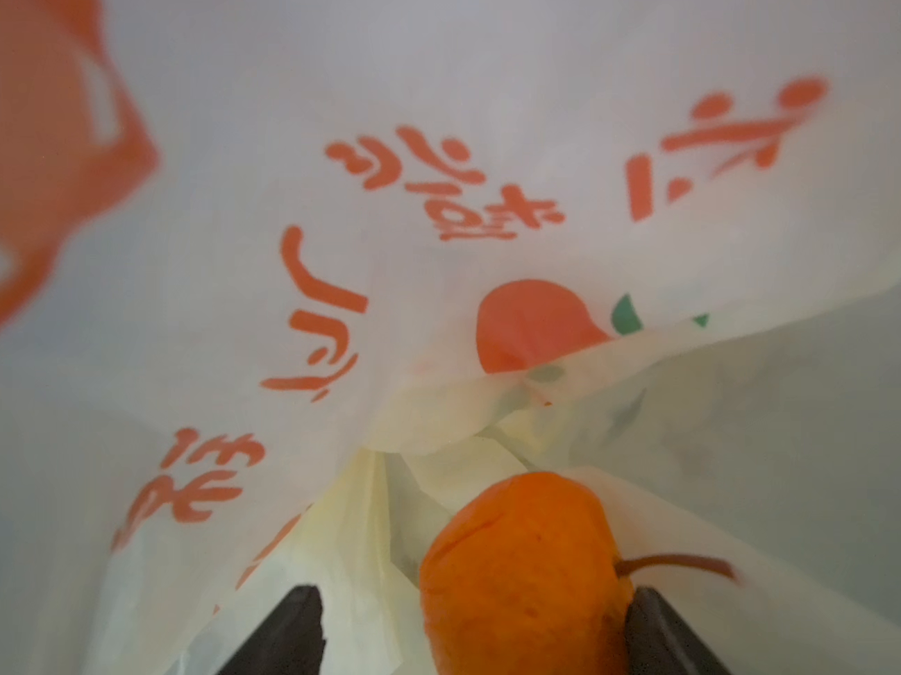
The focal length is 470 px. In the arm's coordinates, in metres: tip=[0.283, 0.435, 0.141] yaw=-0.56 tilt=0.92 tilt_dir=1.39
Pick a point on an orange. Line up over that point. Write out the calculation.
Orange: pixel (523, 614)
Spot straight below the gripper: (483, 610)
Offset right in the picture ≈ 0.008 m
Offset up in the picture ≈ -0.001 m
Picture right, in the arm's axes = (cos(yaw), sin(yaw)) = (cos(-0.56), sin(-0.56)) = (0.847, -0.531)
Picture up, in the arm's axes = (-sin(yaw), cos(yaw)) = (0.531, 0.847)
Move = offset right × picture right + offset up × picture up = 0.008 × (0.847, -0.531) + (-0.001) × (0.531, 0.847) = (0.006, -0.005) m
Target = tip + move = (0.283, 0.435) + (0.006, -0.005) = (0.289, 0.430) m
Distance to move = √(0.006² + (-0.005)²) = 0.008 m
Lined up before the move (within 0.02 m)? 0.008 < 0.02, so yes
